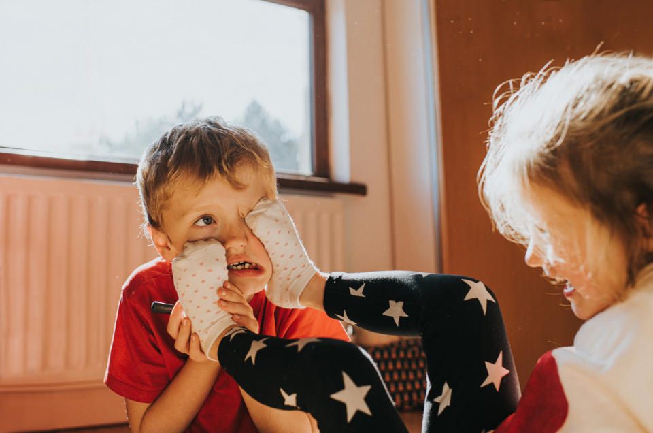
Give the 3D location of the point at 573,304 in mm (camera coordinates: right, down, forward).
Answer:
(245, 87, 483)

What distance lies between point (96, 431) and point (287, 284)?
832mm

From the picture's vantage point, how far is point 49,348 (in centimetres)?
114

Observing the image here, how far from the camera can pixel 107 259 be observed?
3.96 ft

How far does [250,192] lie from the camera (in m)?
0.68

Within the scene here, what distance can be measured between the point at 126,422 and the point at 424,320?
100 cm

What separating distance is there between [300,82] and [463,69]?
57cm

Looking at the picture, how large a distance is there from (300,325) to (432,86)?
968 millimetres

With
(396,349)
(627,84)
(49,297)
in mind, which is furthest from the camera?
(396,349)

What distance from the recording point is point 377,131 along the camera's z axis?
65.3 inches

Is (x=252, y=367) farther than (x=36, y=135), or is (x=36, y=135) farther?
(x=36, y=135)

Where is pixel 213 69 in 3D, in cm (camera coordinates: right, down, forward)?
(-36, -47, 155)

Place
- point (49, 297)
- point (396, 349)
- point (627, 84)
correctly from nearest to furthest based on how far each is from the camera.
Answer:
point (627, 84), point (49, 297), point (396, 349)

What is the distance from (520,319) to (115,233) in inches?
42.9

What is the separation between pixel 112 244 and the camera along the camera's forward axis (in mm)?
1211

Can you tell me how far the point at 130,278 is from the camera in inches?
29.7

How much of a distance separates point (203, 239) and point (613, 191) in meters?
0.48

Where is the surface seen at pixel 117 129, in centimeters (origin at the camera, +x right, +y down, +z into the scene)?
(-60, -25, 139)

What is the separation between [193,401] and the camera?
66cm

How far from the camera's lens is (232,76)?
1.58 metres

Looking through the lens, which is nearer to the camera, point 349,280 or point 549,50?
point 349,280

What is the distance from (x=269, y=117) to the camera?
1.62 m

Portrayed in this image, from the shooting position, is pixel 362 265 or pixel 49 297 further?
pixel 362 265
